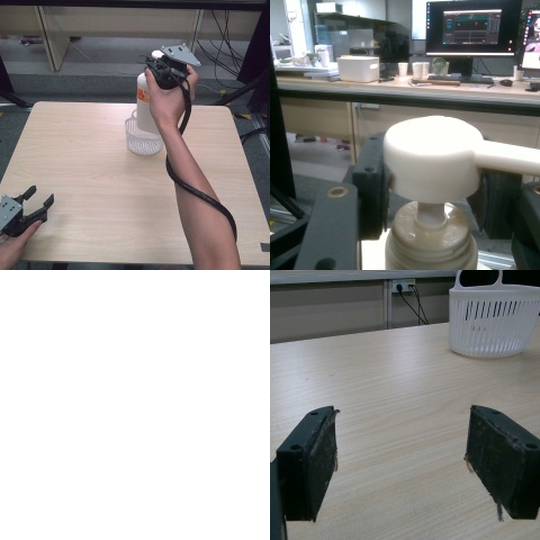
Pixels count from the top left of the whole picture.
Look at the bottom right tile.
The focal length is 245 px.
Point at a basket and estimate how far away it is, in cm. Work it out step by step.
Pixel: (496, 321)
Endpoints: (449, 300), (531, 331)
Size in pixels = sqrt((531 - 449)**2 + (331 - 300)**2) = 88 px
Physical size ~ 13.3 cm
Distance from the camera = focal length * physical size / size in pixels = 245 * 13.3 / 88 = 37.0 cm
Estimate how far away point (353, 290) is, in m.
1.559
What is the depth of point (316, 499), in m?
0.076
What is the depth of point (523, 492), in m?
0.072
